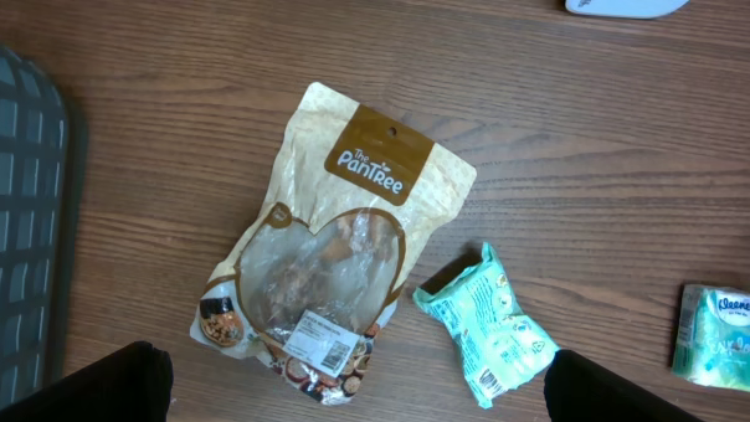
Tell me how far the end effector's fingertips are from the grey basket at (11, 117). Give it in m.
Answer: 0.281
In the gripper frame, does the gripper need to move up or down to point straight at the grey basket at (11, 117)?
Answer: up
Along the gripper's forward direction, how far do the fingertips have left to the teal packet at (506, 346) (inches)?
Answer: 6.6
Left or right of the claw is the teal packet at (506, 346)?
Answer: right
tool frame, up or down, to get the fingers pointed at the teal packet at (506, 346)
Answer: down
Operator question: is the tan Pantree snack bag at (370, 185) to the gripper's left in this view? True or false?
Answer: False.
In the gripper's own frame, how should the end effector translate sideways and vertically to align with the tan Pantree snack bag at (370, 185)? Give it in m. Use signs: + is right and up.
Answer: 0.013, -0.036
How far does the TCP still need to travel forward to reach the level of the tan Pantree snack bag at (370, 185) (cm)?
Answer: 21.6
